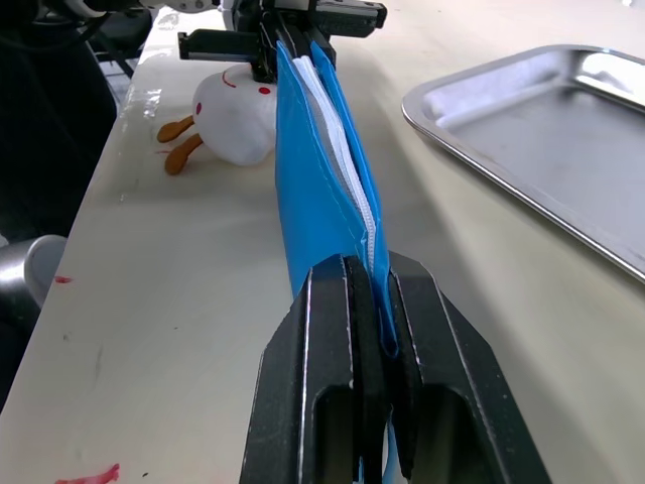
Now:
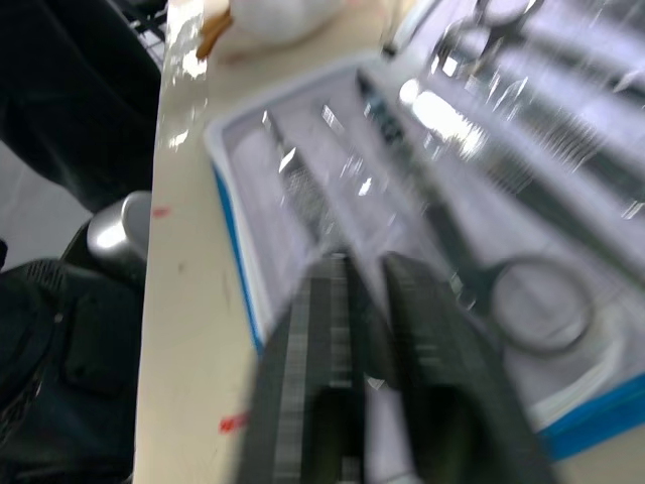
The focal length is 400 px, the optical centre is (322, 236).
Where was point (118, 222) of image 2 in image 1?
[21, 262]
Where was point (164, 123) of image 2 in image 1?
[92, 200]
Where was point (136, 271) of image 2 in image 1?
[25, 314]
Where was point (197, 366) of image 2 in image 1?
[51, 427]
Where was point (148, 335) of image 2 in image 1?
[15, 392]
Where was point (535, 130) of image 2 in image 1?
hidden
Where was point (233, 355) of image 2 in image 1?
[86, 421]
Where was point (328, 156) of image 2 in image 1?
[214, 268]
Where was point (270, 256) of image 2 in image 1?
[143, 342]
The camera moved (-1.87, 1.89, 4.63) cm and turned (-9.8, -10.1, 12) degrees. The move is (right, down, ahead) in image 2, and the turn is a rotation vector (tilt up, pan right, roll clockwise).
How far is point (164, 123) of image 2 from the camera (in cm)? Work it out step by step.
Match in image 1: (92, 200)
Lens distortion: small
With the camera's turn undone = (92, 200) rotated by (9.8, 10.1, -12) degrees = (165, 175)
Shift in y = 175 - 123 = 52 px
Pixels from centre = 175 - 236 = -61 px
Depth = (focal length * move down - pixels from centre * move ahead) / shift = (400 * 1.89 - (-61) * 4.63) / 52 = (756 - (-282.43)) / 52 = 1038.43 / 52 = 20.0 cm
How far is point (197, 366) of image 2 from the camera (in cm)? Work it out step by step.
Match in image 1: (51, 427)
Lens distortion: small
With the camera's turn undone = (51, 427) rotated by (9.8, 10.1, -12) degrees = (188, 374)
Shift in x = 188 - 197 = -9 px, too small to triangulate
Depth ≈ 11.8 cm
